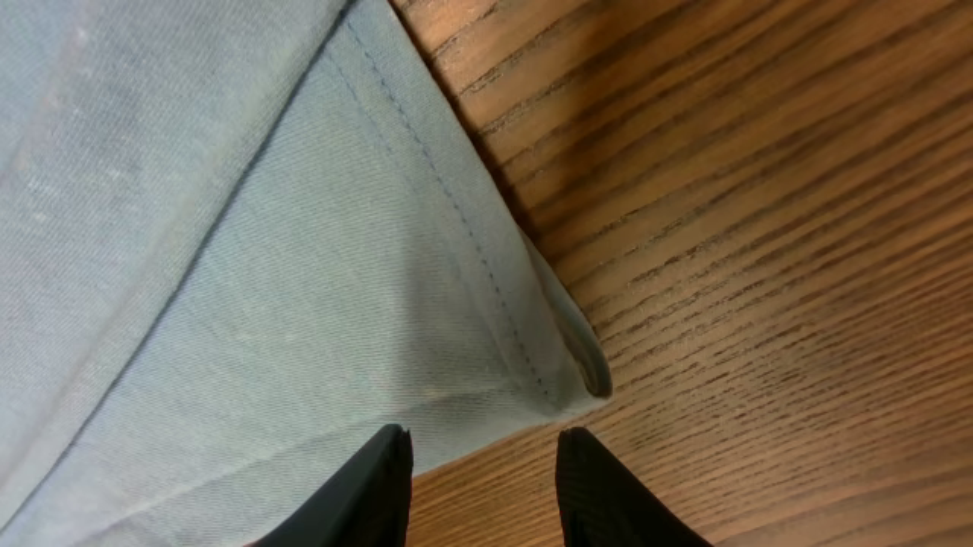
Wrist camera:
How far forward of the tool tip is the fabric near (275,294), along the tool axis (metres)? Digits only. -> 0.038
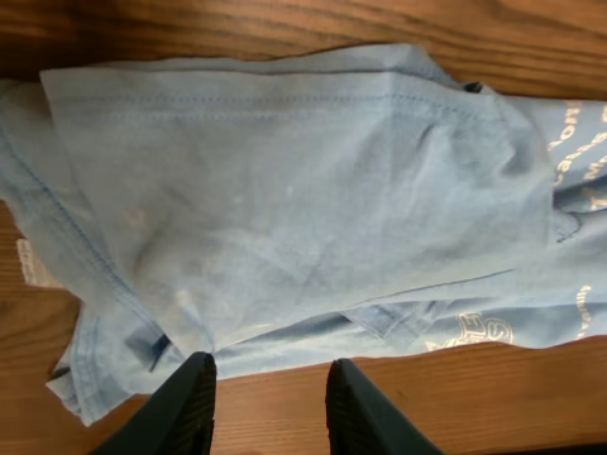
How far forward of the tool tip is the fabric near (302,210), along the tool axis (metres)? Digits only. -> 0.095
